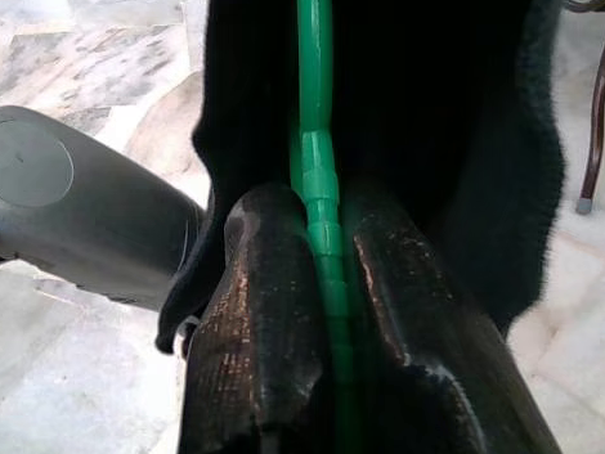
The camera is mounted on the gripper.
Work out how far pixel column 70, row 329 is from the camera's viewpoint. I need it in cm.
98.5 centimeters
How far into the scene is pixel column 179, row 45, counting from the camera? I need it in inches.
52.3 inches
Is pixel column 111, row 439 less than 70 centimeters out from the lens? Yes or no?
no
